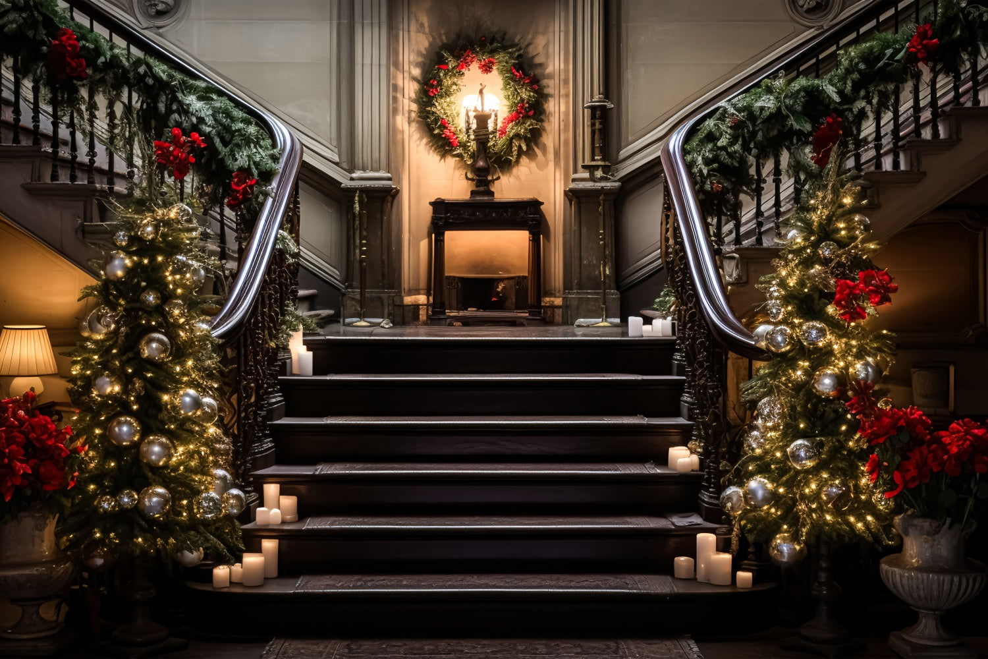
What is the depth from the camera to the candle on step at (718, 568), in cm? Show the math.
Edge pixels: (720, 552), (720, 585)
Actual size across the view ~ 13.0 cm
Apparent size = 585 - 552 = 33 px
Focal length ~ 890 px
Depth = focal length * actual size / apparent size = 890 * 13.0 / 33 = 350.6 cm
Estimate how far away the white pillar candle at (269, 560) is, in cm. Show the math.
Edge pixels: (269, 539), (269, 578)
Actual size across the view ~ 15.6 cm
Apparent size = 578 - 539 = 39 px
Depth = focal length * actual size / apparent size = 890 * 15.6 / 39 = 356.0 cm
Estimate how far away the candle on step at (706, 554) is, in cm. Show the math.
Edge pixels: (706, 532), (705, 582)
Actual size across the view ~ 19.6 cm
Apparent size = sqrt((706 - 705)**2 + (582 - 532)**2) = 50 px
Depth = focal length * actual size / apparent size = 890 * 19.6 / 50 = 348.9 cm
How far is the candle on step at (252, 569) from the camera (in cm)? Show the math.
Edge pixels: (252, 552), (252, 586)
Actual size across the view ~ 13.2 cm
Apparent size = 586 - 552 = 34 px
Depth = focal length * actual size / apparent size = 890 * 13.2 / 34 = 345.5 cm
